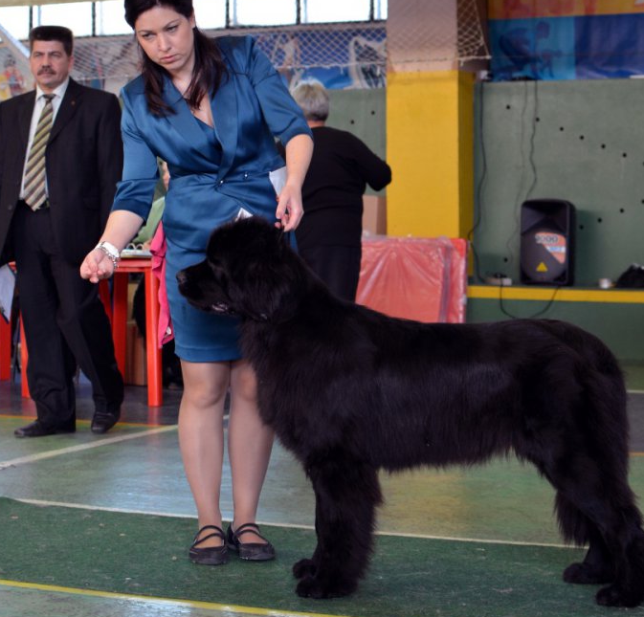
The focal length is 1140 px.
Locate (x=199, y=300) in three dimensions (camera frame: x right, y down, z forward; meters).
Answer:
(-0.34, -0.02, 3.13)

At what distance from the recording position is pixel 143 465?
5230 mm

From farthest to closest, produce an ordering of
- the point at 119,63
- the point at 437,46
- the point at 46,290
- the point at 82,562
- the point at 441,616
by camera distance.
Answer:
the point at 119,63 > the point at 437,46 > the point at 46,290 > the point at 82,562 > the point at 441,616

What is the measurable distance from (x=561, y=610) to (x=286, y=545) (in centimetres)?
106

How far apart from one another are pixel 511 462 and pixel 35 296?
2.68 metres

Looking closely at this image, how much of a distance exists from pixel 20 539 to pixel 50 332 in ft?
8.07

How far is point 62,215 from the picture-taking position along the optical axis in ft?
19.2

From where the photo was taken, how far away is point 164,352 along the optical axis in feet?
26.0

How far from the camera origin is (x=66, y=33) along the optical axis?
5.98 metres

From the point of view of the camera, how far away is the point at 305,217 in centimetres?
606

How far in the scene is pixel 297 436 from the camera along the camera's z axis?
3181 millimetres

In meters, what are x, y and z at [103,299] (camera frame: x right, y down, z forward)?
(-1.48, -0.06, 7.79)

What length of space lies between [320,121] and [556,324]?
3127mm

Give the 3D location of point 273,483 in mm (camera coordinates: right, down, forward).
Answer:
(-208, 746, 4875)

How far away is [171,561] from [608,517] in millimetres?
1364

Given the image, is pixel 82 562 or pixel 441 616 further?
pixel 82 562

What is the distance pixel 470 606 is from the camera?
311cm

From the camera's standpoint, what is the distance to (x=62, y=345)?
623 cm

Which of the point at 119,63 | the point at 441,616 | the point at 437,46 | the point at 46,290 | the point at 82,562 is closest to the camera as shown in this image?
the point at 441,616

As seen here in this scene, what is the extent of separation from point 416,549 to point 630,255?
6971 mm

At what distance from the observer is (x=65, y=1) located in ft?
28.8

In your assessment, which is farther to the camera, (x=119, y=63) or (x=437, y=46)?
(x=119, y=63)

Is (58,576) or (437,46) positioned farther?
(437,46)
